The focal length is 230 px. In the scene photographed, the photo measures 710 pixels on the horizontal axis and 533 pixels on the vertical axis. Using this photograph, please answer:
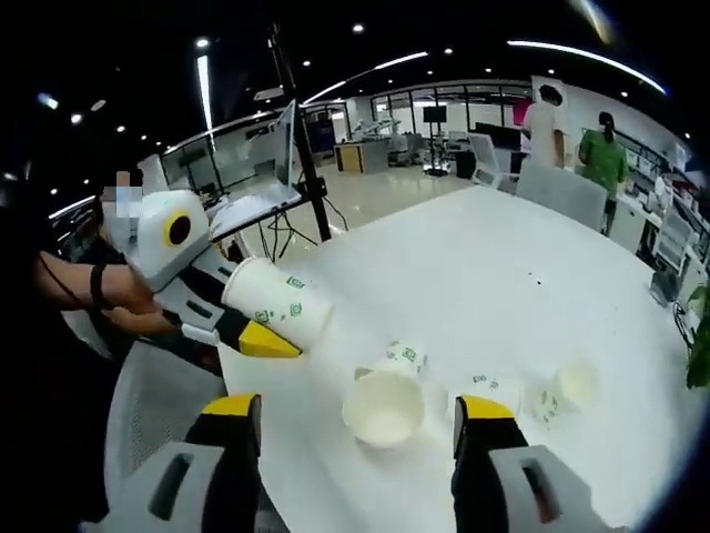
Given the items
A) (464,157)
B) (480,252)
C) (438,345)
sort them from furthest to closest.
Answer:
(464,157)
(480,252)
(438,345)

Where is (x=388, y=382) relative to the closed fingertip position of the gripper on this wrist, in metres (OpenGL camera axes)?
(0.020, -0.040, -0.085)

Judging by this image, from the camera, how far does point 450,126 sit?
4210 mm

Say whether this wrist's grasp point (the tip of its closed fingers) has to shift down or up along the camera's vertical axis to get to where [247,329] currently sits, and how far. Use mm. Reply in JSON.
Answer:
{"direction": "up", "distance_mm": 21}

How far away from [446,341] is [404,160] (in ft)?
16.90

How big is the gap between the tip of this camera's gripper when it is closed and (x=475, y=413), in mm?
62

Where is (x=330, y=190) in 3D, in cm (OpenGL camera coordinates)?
(-46.2, 164.9, -383.9)

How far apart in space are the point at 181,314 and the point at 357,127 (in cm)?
558.0

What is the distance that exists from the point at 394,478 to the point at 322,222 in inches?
27.86

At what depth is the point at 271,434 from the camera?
24.8 cm

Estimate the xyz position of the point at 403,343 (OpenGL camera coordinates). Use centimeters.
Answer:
(5.8, -7.4, -27.9)

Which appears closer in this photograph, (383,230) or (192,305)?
(192,305)

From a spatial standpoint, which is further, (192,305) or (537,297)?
(537,297)

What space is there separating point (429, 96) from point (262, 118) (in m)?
4.08

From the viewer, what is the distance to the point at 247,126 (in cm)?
419.0

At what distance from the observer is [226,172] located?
4433 mm

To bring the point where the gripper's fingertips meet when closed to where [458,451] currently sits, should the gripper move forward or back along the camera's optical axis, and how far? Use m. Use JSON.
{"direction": "back", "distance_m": 0.055}

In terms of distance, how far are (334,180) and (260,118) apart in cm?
265.6

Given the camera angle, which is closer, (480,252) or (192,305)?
(192,305)

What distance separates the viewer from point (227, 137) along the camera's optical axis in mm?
4093

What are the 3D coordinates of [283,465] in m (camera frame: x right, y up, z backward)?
(-0.090, -0.223, -0.213)

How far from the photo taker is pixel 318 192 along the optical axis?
671 millimetres

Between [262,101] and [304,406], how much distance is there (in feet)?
19.84

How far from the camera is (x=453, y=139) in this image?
149.99 inches

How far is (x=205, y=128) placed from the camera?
11.992 ft

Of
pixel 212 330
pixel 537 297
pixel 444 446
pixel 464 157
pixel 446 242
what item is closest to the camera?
pixel 212 330

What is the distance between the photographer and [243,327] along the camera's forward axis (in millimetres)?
161
